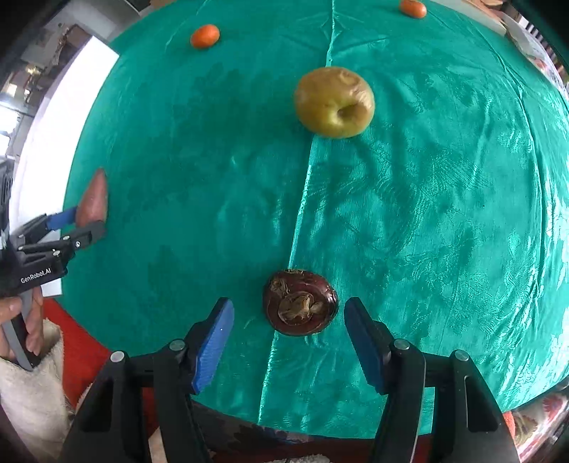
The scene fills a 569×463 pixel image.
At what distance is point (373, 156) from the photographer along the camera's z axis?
0.137m

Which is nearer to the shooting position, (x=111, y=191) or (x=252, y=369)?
(x=252, y=369)

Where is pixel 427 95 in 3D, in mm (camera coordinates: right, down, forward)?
(120, -128, 126)

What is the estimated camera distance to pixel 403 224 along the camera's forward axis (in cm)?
13.3

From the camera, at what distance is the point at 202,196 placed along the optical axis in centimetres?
16.1

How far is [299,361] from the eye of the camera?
0.145m

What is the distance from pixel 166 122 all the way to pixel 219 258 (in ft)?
0.506

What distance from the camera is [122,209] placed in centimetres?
18.3

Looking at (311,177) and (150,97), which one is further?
(150,97)

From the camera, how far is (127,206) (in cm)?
18.1

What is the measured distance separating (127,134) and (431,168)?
315mm

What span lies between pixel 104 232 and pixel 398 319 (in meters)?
0.300

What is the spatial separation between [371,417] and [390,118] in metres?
0.240

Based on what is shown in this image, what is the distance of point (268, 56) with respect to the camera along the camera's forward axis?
0.154m

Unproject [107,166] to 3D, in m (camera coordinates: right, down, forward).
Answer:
(-0.228, -0.099, 0.193)

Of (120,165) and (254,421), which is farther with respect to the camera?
(120,165)

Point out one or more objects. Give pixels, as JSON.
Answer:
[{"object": "dark brown water chestnut", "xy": [301, 307]}, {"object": "sweet potato", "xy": [92, 199]}, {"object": "yellow-green apple", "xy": [334, 103]}]

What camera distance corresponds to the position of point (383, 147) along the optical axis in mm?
136
